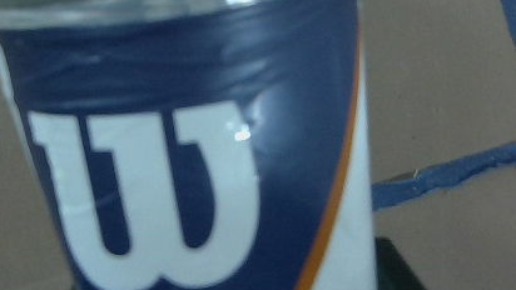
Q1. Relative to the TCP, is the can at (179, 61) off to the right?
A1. No

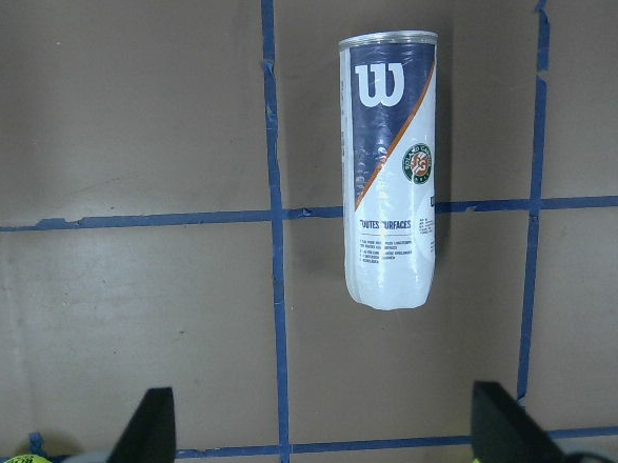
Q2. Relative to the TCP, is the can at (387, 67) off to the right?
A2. Yes

